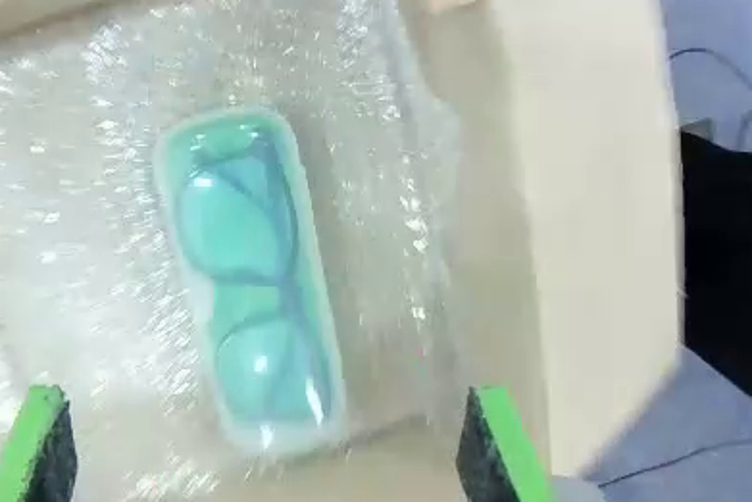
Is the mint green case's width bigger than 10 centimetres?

no

